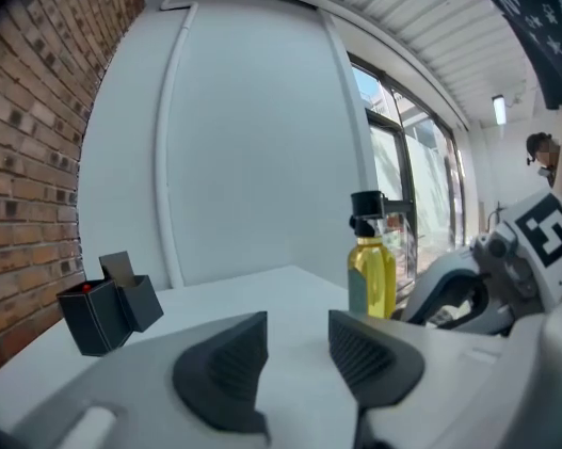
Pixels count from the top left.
By how much does the camera's distance to the spot at (x=170, y=278) exceed its distance to the spot at (x=433, y=268) in m? Leave out the unit.
=> 0.364
By how much does the camera's distance to the spot at (x=403, y=127) exceed its distance to the spot at (x=215, y=208) in m? Leave out the unit.
=> 0.739
By how much does the camera's distance to the spot at (x=380, y=276) exceed its distance to the spot at (x=244, y=350) in m? Leave out the unit.
=> 0.074
